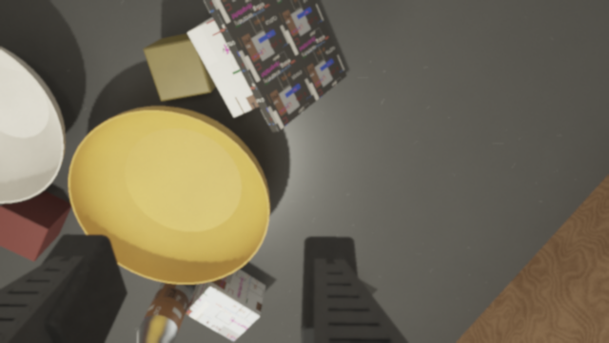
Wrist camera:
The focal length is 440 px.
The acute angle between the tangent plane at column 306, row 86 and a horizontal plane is 50 deg.
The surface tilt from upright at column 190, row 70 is 90 deg.
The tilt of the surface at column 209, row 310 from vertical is 90 deg.
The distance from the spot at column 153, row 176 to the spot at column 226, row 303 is 17 cm.
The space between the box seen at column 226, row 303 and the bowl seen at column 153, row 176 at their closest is 1 cm.
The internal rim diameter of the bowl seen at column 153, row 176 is 21 cm.
